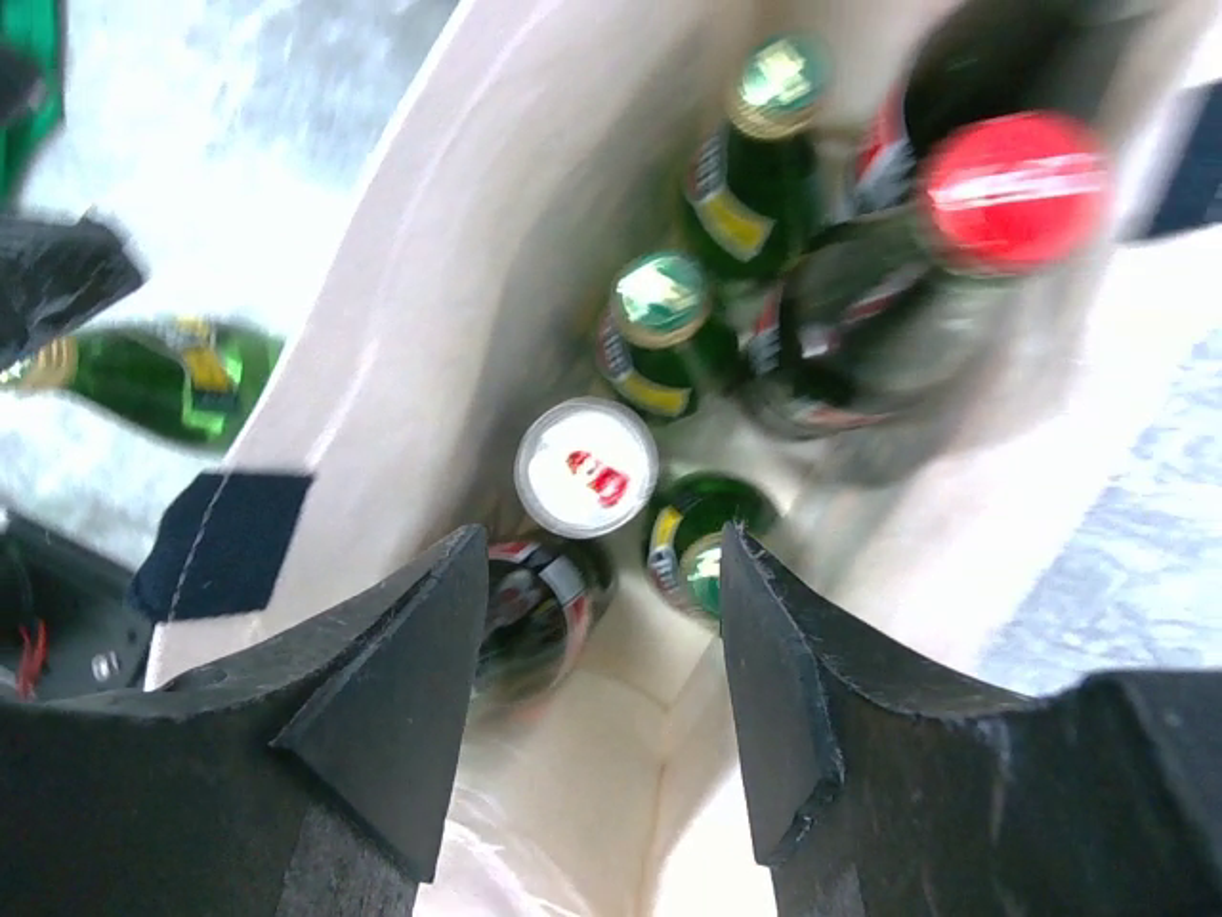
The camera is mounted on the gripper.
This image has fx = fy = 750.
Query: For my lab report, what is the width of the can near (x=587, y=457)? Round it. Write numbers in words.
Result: Five centimetres
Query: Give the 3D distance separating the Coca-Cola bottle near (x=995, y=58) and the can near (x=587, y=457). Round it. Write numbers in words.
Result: Eighteen centimetres
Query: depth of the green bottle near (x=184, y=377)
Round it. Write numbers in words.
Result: Thirty-one centimetres
